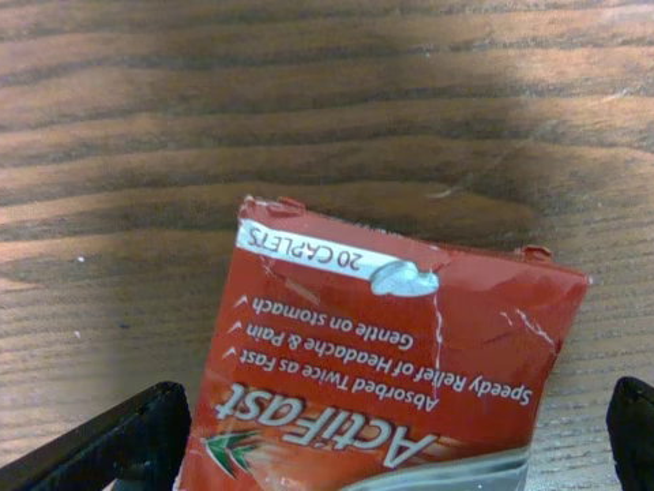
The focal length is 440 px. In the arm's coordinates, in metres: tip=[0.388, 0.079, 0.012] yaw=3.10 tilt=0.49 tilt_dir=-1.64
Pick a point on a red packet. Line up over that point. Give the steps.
Red packet: at (390, 334)
Spot straight below the gripper: (384, 403)
Gap right in the image ≈ 0.001 m
Gap up in the image ≈ 0.018 m
Image right, in the arm's axes = (cos(yaw), sin(yaw)) = (cos(3.10), sin(3.10)) = (-0.999, 0.042)
Image up, in the arm's axes = (-sin(yaw), cos(yaw)) = (-0.042, -0.999)
Move = gap right × image right + gap up × image up = 0.001 × (-0.999, 0.042) + 0.018 × (-0.042, -0.999) = (-0.002, -0.018) m
New position = tip + move = (0.388, 0.079) + (-0.002, -0.018) = (0.386, 0.061) m
Distance to move = √((-0.002)² + (-0.018)²) = 0.018 m
Already lined up (within 0.02 m)? 0.018 < 0.02, so yes
